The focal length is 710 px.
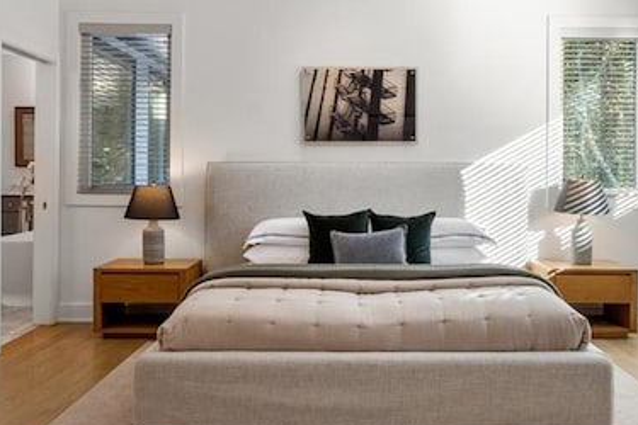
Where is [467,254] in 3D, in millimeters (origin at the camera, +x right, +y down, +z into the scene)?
(932, 261, 4422)

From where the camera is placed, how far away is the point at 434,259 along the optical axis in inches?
172

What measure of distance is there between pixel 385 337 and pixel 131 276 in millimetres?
2302

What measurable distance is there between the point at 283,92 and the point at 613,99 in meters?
2.40

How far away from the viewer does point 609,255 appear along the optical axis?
4.99 m

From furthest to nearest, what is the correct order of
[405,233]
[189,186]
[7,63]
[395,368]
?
[7,63] → [189,186] → [405,233] → [395,368]

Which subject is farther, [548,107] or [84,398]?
[548,107]

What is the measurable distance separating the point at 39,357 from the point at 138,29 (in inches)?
91.8

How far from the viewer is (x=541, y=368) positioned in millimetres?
2757

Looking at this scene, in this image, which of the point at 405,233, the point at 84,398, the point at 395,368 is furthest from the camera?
the point at 405,233

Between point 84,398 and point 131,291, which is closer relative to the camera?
point 84,398

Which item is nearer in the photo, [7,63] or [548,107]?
[548,107]

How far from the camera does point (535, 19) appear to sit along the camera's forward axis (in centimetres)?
496

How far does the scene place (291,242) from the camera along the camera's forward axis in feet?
14.8

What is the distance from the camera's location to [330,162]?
5.04m

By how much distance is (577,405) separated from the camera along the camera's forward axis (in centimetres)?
276

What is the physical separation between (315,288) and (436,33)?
2.49m

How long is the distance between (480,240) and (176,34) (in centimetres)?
257

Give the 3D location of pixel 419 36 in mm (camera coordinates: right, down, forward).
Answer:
(721, -1265, 5016)

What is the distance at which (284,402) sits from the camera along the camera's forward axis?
2.81 meters

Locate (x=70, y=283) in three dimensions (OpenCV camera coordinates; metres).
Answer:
(-1.75, 0.49, 5.21)

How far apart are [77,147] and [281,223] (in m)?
1.66

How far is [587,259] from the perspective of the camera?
468 cm
